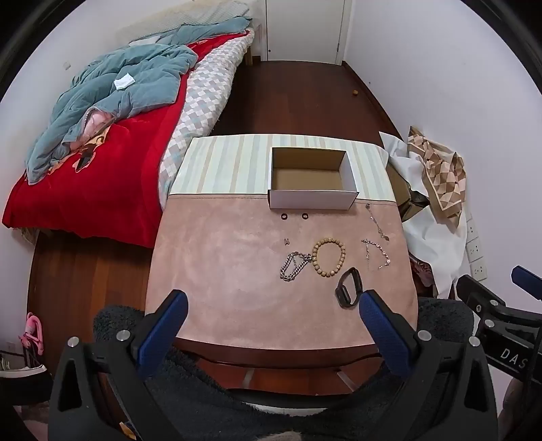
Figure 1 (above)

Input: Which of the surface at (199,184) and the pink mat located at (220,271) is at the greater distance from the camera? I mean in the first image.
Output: the surface at (199,184)
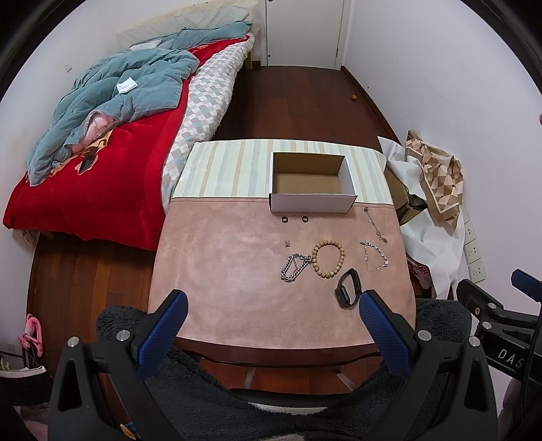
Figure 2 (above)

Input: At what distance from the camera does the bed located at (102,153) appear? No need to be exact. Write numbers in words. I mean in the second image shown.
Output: five hundred seventeen millimetres
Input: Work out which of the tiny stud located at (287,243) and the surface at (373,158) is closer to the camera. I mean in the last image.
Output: the tiny stud located at (287,243)
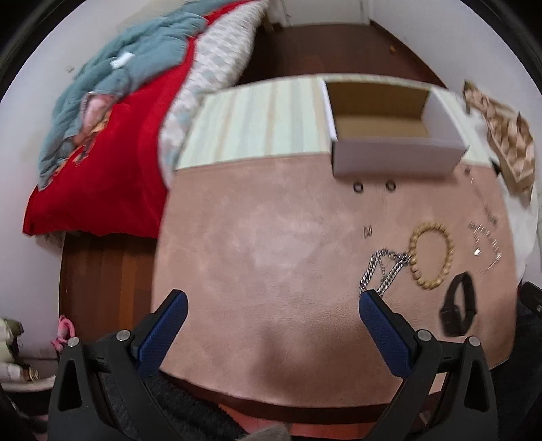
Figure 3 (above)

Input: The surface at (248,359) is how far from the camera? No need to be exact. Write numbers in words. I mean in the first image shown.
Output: three hundred twenty-nine millimetres
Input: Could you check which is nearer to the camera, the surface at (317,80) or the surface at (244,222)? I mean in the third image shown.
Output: the surface at (244,222)
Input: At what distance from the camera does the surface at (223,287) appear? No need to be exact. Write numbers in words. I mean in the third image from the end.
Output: three hundred eighty-one millimetres
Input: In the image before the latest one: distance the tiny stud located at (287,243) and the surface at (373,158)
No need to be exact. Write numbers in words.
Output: three hundred eighty-seven millimetres
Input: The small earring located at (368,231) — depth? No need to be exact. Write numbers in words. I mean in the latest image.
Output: two hundred twenty-three millimetres
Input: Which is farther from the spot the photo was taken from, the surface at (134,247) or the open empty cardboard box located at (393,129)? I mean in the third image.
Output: the surface at (134,247)
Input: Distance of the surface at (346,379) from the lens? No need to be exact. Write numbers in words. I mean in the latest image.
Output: one hundred seventy-eight millimetres
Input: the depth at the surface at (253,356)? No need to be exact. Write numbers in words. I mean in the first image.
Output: three hundred thirty-two millimetres
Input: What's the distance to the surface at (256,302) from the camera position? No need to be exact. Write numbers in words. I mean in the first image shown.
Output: three hundred seventy millimetres
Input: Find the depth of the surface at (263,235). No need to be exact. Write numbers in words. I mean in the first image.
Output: four hundred twenty-six millimetres
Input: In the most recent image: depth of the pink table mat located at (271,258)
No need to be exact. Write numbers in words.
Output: two hundred forty-one millimetres
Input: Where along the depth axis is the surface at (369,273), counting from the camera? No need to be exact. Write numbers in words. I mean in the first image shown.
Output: three hundred eighty-nine millimetres
